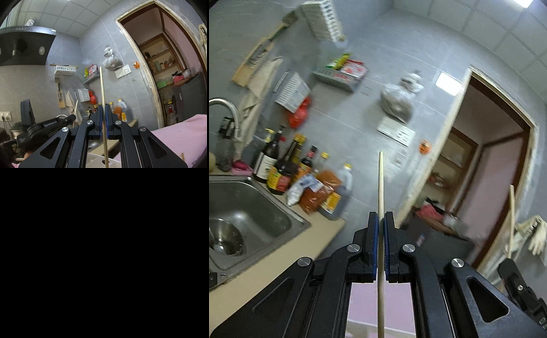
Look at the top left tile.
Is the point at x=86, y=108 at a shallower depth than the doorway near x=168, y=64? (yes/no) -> yes
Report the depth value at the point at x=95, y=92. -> 42.1 inches
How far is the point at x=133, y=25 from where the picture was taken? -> 51.7 inches
